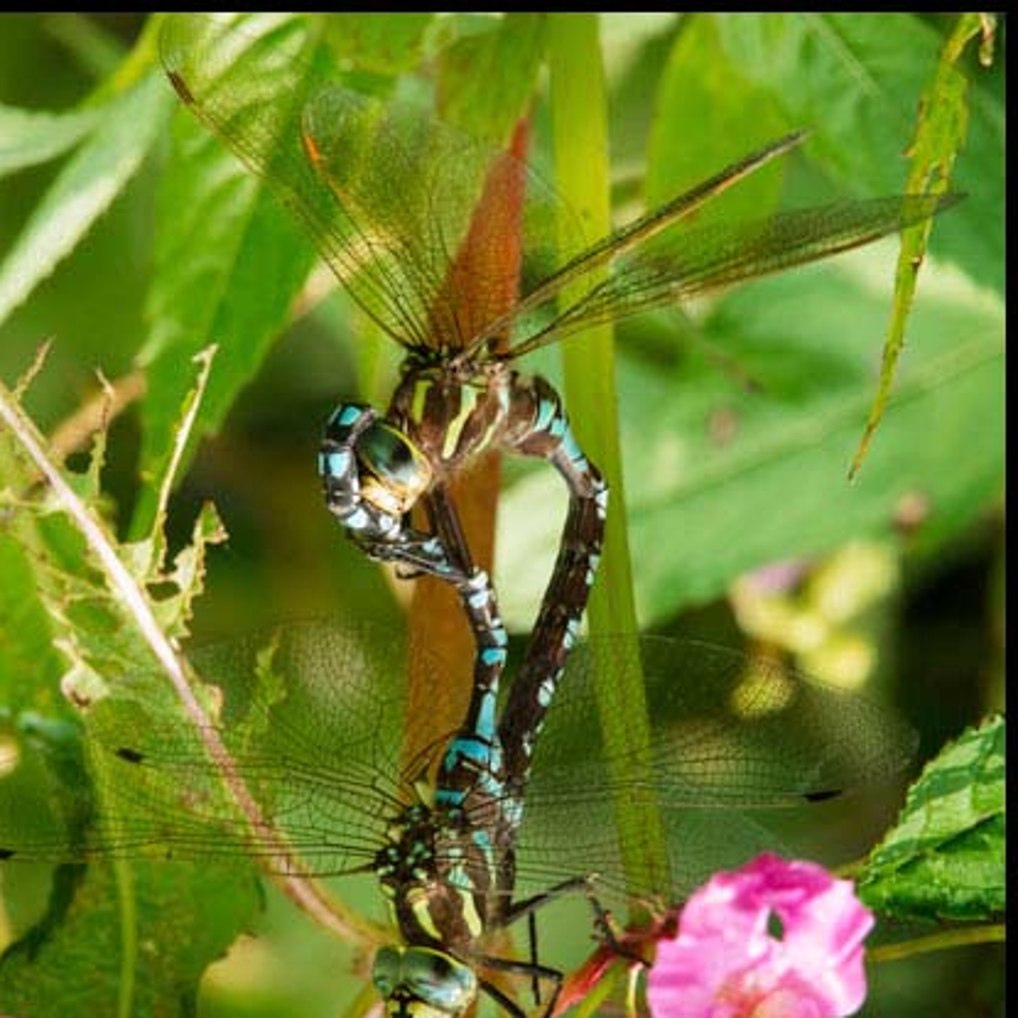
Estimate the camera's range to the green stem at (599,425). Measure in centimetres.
29.3 centimeters.
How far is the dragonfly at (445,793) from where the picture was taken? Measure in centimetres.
28.9 centimeters.
